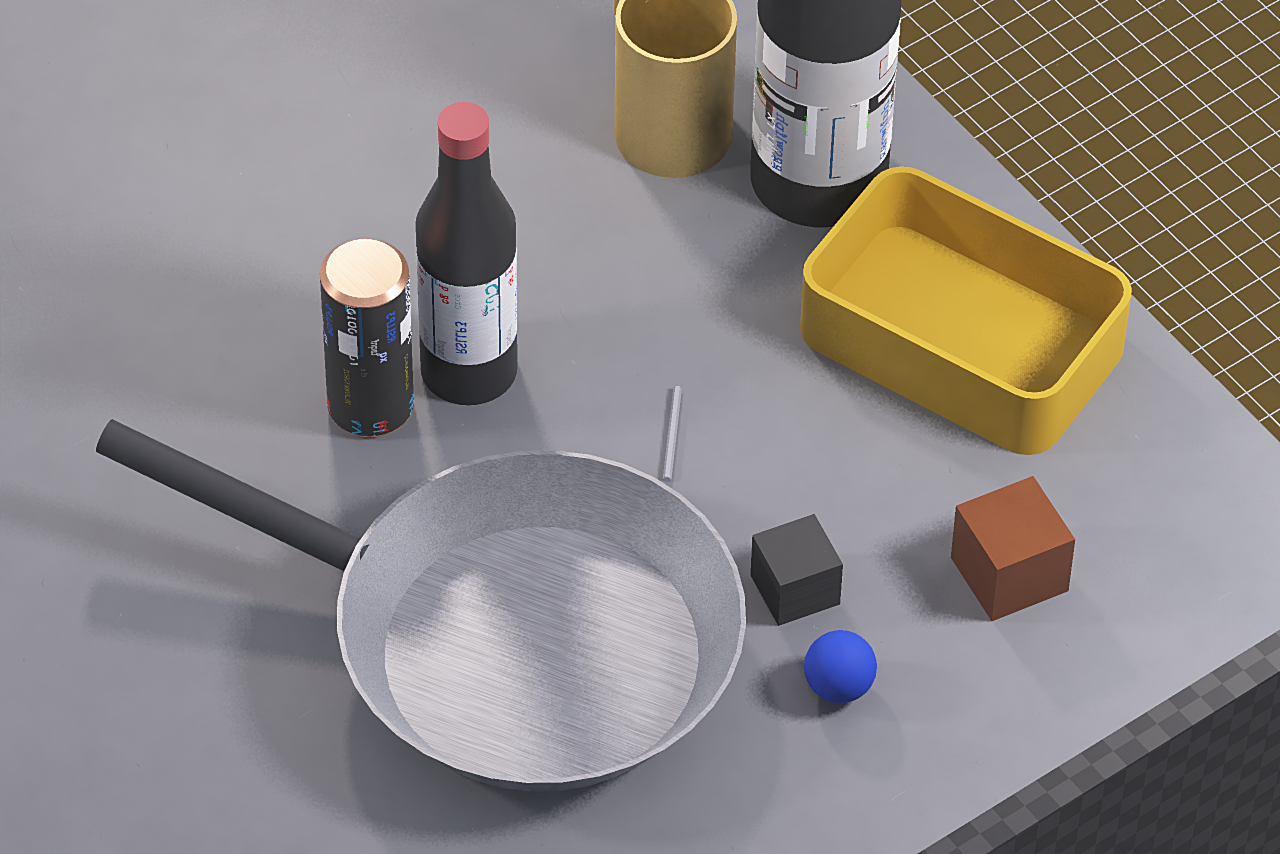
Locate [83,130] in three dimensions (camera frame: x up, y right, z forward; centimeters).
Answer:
(19.0, -35.6, 331.8)

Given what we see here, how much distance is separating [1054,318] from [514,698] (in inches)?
17.39

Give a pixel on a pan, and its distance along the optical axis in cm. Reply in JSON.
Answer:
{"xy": [514, 608], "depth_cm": 308.6}

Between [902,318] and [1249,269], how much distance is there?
1078 millimetres

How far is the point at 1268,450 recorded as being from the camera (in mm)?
3171

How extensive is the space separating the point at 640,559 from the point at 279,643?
223mm

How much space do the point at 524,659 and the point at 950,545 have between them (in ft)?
0.888

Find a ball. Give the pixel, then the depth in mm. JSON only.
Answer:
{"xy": [840, 666], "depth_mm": 3020}

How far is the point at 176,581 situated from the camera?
3100 millimetres

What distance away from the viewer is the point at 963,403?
3.161 meters

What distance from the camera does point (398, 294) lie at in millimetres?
3071

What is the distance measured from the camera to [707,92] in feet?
10.640

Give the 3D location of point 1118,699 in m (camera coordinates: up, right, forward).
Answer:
(-0.161, 0.282, 3.056)

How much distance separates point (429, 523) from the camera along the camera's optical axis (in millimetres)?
3098

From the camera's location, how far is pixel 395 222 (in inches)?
128.89

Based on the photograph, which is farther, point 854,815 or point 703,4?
point 703,4

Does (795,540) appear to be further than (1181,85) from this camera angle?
No

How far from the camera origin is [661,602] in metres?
3.090
